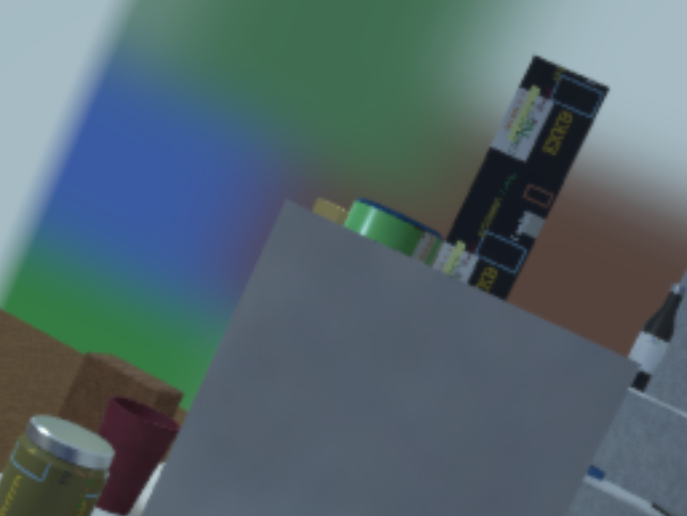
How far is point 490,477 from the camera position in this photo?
0.81 metres

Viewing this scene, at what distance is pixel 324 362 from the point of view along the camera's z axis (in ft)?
2.62

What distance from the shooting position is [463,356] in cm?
80.3

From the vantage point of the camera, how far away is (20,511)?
2.895 ft

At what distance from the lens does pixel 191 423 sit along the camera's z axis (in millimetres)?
794

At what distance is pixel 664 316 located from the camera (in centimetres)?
248.2
